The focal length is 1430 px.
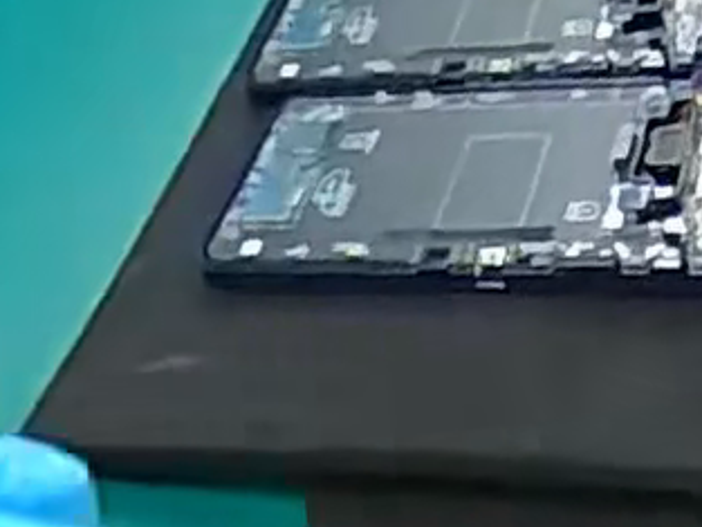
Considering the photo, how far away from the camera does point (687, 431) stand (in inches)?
13.04

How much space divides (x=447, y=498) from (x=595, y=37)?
15.4 centimetres

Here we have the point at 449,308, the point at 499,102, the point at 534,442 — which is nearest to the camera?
the point at 534,442

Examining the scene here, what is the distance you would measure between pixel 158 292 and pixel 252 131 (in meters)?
0.068

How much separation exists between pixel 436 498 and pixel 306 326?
61mm

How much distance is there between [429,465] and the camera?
358mm

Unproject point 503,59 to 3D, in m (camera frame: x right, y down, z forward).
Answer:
(0.047, -0.064, 0.443)

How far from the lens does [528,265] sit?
378 mm

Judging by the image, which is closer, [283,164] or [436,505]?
[436,505]

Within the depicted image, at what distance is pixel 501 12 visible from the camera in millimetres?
457

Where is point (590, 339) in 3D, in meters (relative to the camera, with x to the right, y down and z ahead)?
(0.062, 0.020, 0.364)

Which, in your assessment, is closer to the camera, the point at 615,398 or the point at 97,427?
the point at 615,398

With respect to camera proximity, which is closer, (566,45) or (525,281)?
(525,281)

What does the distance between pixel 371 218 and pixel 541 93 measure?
2.69 inches

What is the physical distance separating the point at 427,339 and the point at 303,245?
0.048 meters

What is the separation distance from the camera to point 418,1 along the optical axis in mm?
479

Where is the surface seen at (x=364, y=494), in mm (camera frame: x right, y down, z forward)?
(4, 60, 379)

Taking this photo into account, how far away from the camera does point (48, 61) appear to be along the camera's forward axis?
1.146 meters

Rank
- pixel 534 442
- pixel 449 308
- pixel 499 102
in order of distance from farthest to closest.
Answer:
pixel 499 102
pixel 449 308
pixel 534 442

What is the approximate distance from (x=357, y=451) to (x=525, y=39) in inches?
6.00

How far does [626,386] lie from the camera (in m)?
0.349

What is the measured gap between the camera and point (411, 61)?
0.455 meters

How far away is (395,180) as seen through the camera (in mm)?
415
